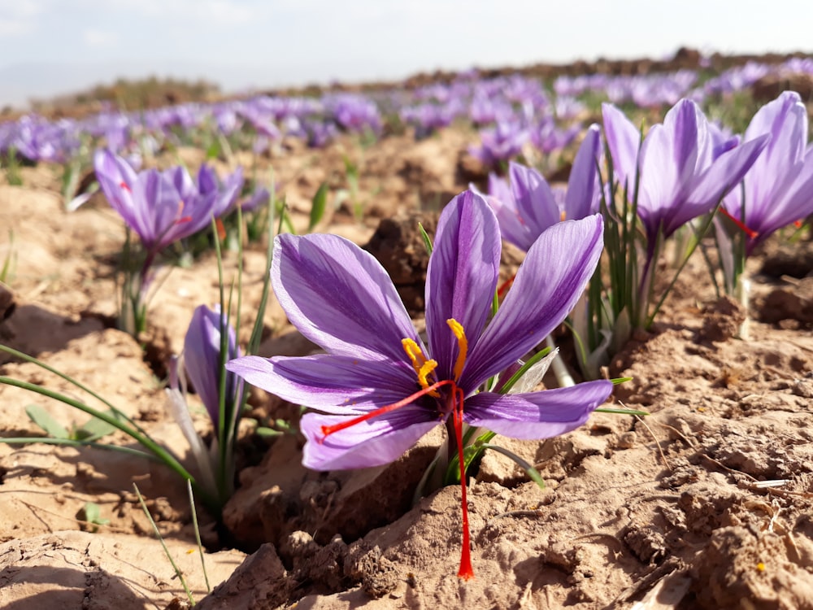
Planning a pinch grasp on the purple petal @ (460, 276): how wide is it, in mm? 13 millimetres
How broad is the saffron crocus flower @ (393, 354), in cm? 6.5 centimetres
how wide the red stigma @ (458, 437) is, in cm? 2.3 centimetres
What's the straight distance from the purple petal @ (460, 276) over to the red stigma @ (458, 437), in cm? 3.0 centimetres
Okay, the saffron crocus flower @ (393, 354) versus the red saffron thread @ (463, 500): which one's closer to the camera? the red saffron thread
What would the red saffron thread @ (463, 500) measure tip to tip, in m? 0.031 metres
